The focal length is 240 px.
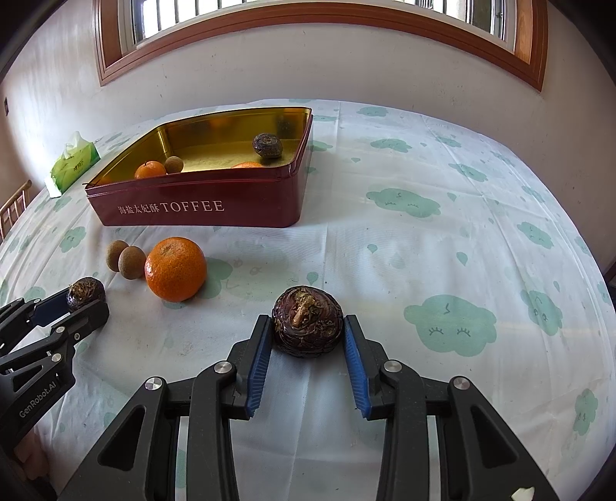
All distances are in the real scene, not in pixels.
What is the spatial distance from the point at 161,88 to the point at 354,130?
0.71 meters

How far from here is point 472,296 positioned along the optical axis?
138mm

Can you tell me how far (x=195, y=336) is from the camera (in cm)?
12.5

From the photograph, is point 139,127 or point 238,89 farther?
point 238,89

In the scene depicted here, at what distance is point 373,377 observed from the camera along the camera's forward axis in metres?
0.07

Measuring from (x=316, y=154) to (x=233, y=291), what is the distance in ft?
0.66

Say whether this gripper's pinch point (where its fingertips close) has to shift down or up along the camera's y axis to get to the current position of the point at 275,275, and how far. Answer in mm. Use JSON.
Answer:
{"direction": "up", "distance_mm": 28}

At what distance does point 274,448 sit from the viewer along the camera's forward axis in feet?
0.28

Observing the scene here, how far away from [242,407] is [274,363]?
0.05 meters

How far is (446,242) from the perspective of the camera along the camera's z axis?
171 mm

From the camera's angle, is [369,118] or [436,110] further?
[436,110]

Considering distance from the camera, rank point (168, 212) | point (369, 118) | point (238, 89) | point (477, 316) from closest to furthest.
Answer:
point (477, 316)
point (168, 212)
point (369, 118)
point (238, 89)

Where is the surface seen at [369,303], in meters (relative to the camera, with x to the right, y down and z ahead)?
(0.038, 0.025, 0.139)

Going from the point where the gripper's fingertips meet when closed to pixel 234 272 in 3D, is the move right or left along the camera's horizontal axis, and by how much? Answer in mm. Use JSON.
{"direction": "left", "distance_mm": 49}

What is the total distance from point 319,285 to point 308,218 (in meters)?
0.06

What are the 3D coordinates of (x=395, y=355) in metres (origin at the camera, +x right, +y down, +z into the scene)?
(0.049, 0.052, 0.117)

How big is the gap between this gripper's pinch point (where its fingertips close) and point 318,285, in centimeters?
2.9

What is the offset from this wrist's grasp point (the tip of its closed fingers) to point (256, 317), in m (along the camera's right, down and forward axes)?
(-0.030, -0.004, 0.004)

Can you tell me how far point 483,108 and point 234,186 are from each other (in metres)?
0.73

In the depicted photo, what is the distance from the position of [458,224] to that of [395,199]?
0.214 feet

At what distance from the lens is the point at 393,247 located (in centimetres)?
16.7

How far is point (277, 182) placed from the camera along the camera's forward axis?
15.2 centimetres

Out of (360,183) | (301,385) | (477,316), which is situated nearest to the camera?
(301,385)

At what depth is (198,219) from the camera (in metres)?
0.18

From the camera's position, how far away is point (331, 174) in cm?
23.4

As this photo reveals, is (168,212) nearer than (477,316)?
No

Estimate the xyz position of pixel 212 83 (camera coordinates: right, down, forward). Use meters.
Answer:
(-0.285, -0.536, 0.525)
